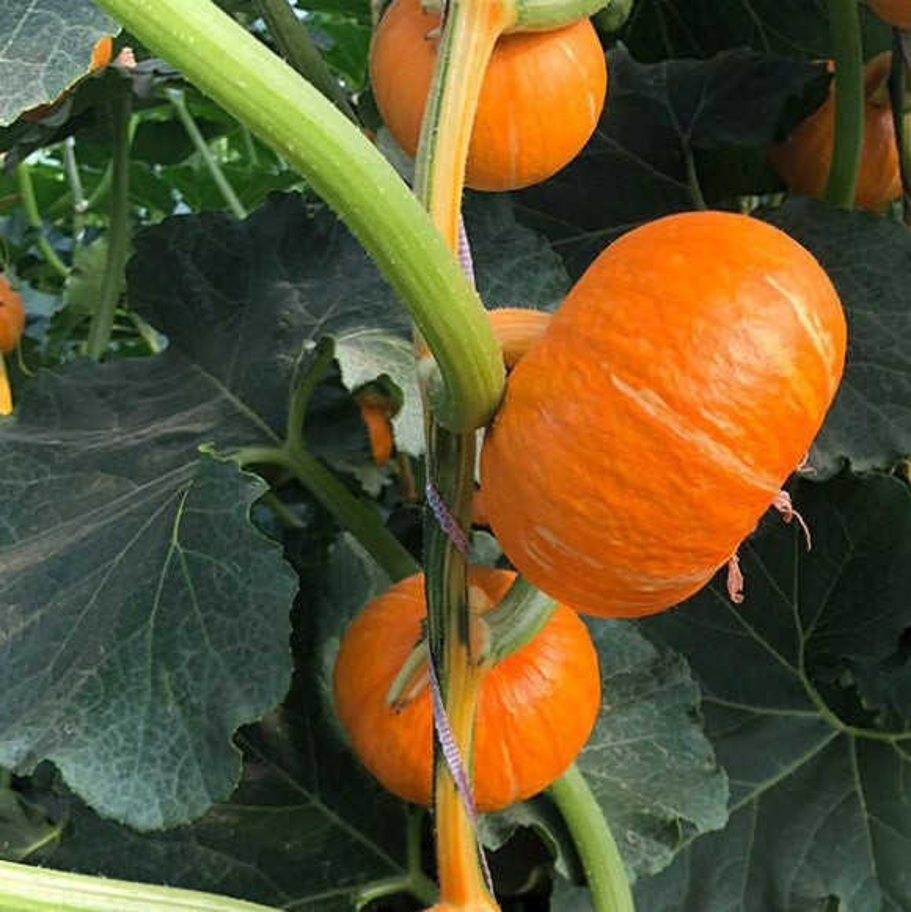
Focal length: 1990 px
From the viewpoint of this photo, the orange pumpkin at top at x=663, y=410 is 28.4 inches away.
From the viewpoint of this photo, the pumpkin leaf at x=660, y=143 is 46.8 inches away.
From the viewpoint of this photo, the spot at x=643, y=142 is 46.8 inches away.
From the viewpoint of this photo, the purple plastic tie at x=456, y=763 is 31.5 inches away.
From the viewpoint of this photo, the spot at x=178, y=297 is 44.3 inches away.
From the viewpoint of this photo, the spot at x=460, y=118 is 29.9 inches away.
